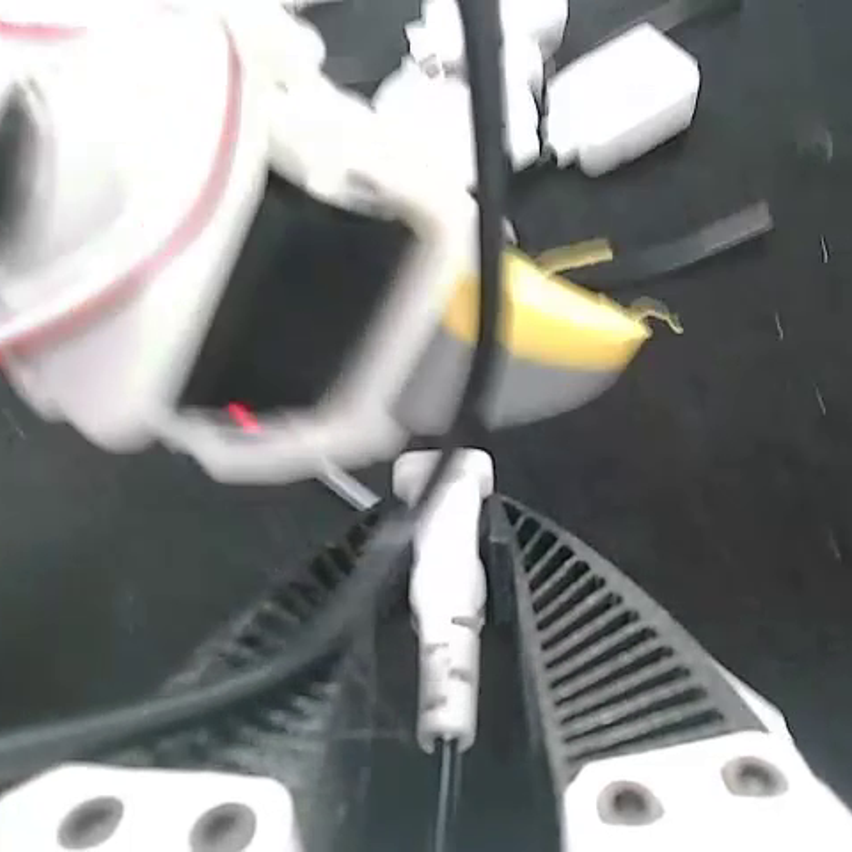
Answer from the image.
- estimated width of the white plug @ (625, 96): 3.7 centimetres
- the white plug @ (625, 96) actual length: 5.8 centimetres
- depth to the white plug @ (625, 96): 27.0 centimetres
